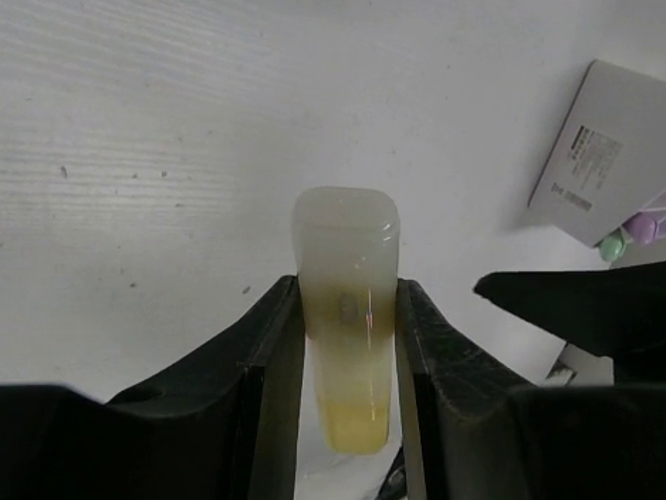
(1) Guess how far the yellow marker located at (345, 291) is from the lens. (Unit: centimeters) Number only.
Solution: 12.9
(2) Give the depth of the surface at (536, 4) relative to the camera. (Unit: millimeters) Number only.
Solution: 361
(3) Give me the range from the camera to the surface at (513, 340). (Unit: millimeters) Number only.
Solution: 642
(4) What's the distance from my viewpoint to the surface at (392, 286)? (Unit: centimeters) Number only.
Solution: 13.2
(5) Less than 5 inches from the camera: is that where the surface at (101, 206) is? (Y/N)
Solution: N
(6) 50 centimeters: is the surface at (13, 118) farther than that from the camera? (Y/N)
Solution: N
